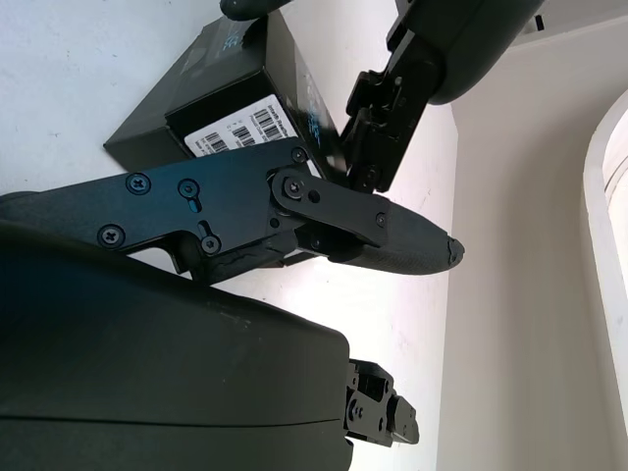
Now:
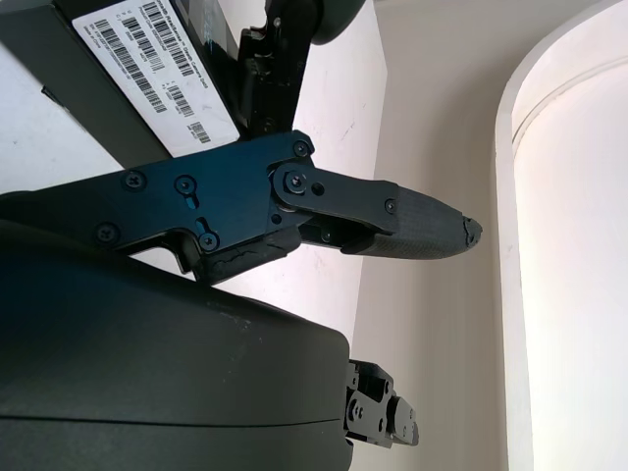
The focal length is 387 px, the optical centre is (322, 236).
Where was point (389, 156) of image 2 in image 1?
[461, 216]
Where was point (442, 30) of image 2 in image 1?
[508, 87]
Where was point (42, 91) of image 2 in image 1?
hidden
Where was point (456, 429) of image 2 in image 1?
out of view
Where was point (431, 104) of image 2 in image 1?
[503, 161]
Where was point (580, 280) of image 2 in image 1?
out of view
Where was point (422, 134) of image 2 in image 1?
[496, 193]
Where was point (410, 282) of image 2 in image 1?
[496, 354]
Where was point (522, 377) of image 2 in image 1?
out of view
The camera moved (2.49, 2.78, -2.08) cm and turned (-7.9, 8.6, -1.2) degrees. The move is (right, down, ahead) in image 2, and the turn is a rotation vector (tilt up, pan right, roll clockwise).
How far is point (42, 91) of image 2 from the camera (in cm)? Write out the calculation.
In image 1: hidden, so can't triangulate
Depth by eye ≈ 17.0 cm
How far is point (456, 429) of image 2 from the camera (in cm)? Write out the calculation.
In image 1: out of view, so can't triangulate
Depth by eye ≈ 66.2 cm
